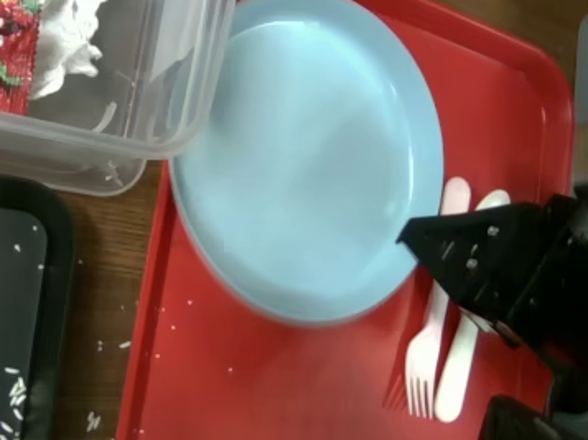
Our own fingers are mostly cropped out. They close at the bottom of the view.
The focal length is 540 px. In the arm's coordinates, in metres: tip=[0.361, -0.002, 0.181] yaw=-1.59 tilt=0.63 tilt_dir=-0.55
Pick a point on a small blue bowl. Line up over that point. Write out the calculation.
Small blue bowl: at (310, 168)
Going straight down, the gripper lands at: (92, 326)
Gap right in the picture ≈ 0.124 m
Gap up in the picture ≈ 0.091 m
Picture right, in the arm's axes = (cos(yaw), sin(yaw)) = (cos(-1.59), sin(-1.59)) = (-0.019, -1.000)
Picture up, in the arm's axes = (-sin(yaw), cos(yaw)) = (1.000, -0.019)
Move = gap right × picture right + gap up × picture up = 0.124 × (-0.019, -1.000) + 0.091 × (1.000, -0.019) = (0.089, -0.126) m
New position = tip + move = (0.361, -0.002) + (0.089, -0.126) = (0.450, -0.128) m
Length of the move = √(0.089² + (-0.126)²) = 0.154 m
Lined up before moving (within 0.02 m)? 0.154 ≥ 0.02, so no
